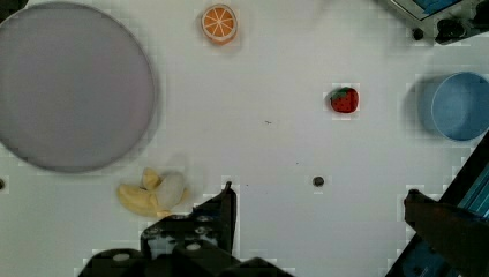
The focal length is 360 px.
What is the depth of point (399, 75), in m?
0.53
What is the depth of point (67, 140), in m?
0.48
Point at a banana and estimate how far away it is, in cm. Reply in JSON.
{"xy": [151, 193], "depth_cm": 49.5}
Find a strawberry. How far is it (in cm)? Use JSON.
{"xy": [345, 99], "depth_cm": 50.8}
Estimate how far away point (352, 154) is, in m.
0.53
